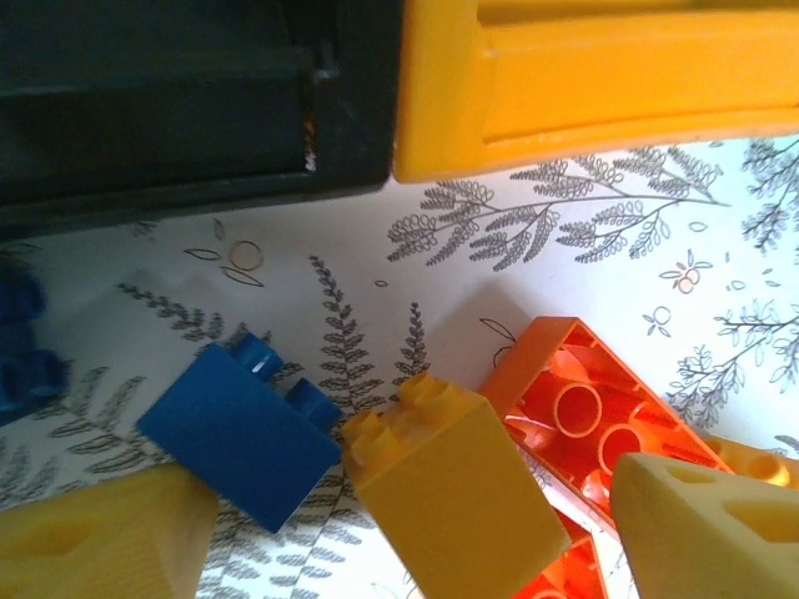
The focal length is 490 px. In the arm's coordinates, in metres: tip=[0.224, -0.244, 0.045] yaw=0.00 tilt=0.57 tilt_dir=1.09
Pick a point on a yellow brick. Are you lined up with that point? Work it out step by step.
Yellow brick: at (450, 493)
Spot straight below the gripper: (413, 478)
Gap right in the image ≈ 0.007 m
Gap up in the image ≈ -0.003 m
Image right, in the arm's axes = (cos(yaw), sin(yaw)) = (cos(0.00), sin(0.00)) = (1.000, 0.000)
Image up, in the arm's axes = (-sin(yaw), cos(yaw)) = (0.000, 1.000)
Move = gap right × image right + gap up × image up = 0.007 × (1.000, 0.000) + (-0.003) × (0.000, 1.000) = (0.007, -0.003) m
Target = tip + move = (0.224, -0.244) + (0.007, -0.003) = (0.231, -0.247) m
Distance to move = √(0.007² + (-0.003)²) = 0.008 m
Lined up (within 0.02 m)? 0.008 < 0.02, so yes
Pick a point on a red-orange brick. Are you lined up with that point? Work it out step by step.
Red-orange brick: at (599, 424)
Spot straight below the gripper: (413, 478)
Gap right in the image ≈ 0.051 m
Gap up in the image ≈ 0.004 m
Image right, in the arm's axes = (cos(yaw), sin(yaw)) = (cos(0.00), sin(0.00)) = (1.000, 0.000)
Image up, in the arm's axes = (-sin(yaw), cos(yaw)) = (0.000, 1.000)
Move = gap right × image right + gap up × image up = 0.051 × (1.000, 0.000) + 0.004 × (0.000, 1.000) = (0.051, 0.004) m
Target = tip + move = (0.224, -0.244) + (0.051, 0.004) = (0.275, -0.240) m
Distance to move = √(0.051² + 0.004²) = 0.051 m
Lined up (within 0.02 m)? 0.051 ≥ 0.02, so no
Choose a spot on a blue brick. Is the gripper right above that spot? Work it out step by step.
Blue brick: at (237, 431)
Spot straight below the gripper: (413, 478)
Gap right in the image ≈ -0.032 m
Gap up in the image ≈ 0.011 m
Image right, in the arm's axes = (cos(yaw), sin(yaw)) = (cos(0.00), sin(0.00)) = (1.000, 0.000)
Image up, in the arm's axes = (-sin(yaw), cos(yaw)) = (0.000, 1.000)
Move = gap right × image right + gap up × image up = -0.032 × (1.000, 0.000) + 0.011 × (0.000, 1.000) = (-0.032, 0.011) m
Target = tip + move = (0.224, -0.244) + (-0.032, 0.011) = (0.192, -0.233) m
Distance to move = √((-0.032)² + 0.011²) = 0.034 m
Lined up (within 0.02 m)? 0.034 ≥ 0.02, so no
